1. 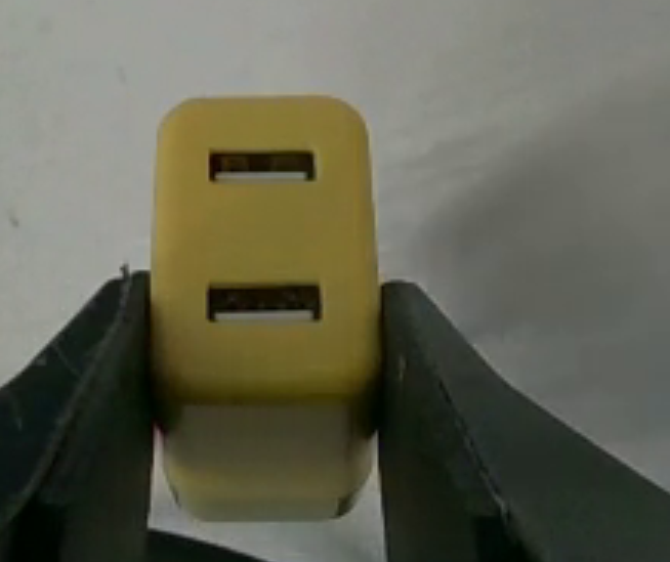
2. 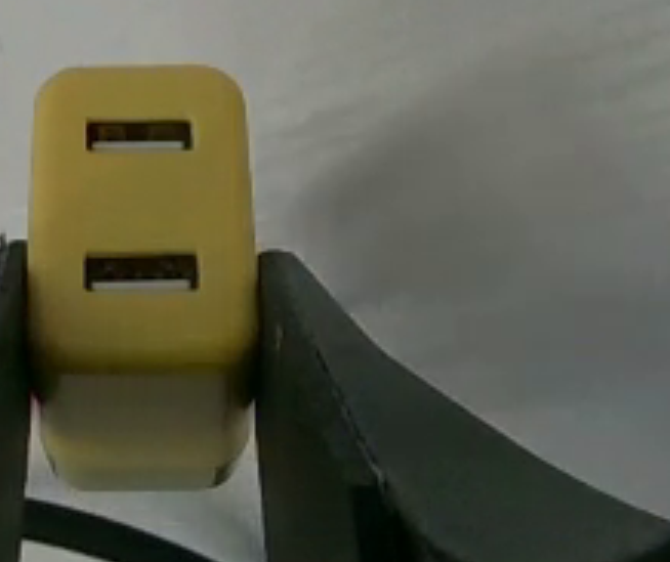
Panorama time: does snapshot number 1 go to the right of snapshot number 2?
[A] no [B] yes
[A]
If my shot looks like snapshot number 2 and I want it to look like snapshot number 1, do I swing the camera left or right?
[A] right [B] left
[B]
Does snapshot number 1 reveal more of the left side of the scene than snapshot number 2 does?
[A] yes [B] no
[A]
